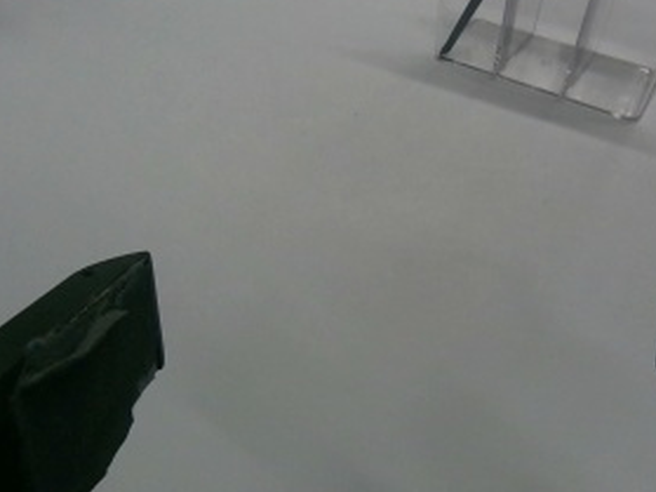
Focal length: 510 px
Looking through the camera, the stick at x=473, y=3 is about 28.2 cm away.
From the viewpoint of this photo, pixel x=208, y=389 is 19.5 cm away.
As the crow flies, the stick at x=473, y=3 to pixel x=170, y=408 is 25.7 cm.
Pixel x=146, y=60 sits 34.6 cm from the camera.
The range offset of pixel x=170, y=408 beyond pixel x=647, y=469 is 2.9 cm.
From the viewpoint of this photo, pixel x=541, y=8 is 26.4 cm away.
